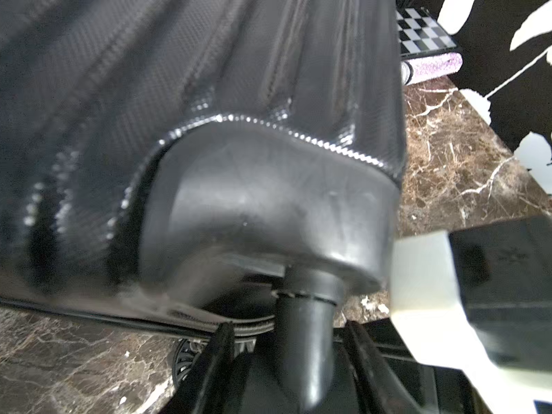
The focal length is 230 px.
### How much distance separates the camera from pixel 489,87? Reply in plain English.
The distance between the lens and pixel 489,87 is 49.6 cm.

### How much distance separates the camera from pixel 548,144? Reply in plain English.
The distance between the lens and pixel 548,144 is 44.5 cm.

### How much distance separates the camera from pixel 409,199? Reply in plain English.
The distance between the lens and pixel 409,199 is 35.0 cm.

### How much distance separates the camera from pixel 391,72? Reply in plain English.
The distance between the lens and pixel 391,72 is 7.5 cm.

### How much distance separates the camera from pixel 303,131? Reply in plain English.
The distance between the lens and pixel 303,131 is 6.0 cm.

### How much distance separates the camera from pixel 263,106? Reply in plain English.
The distance between the lens and pixel 263,106 is 6.0 cm.

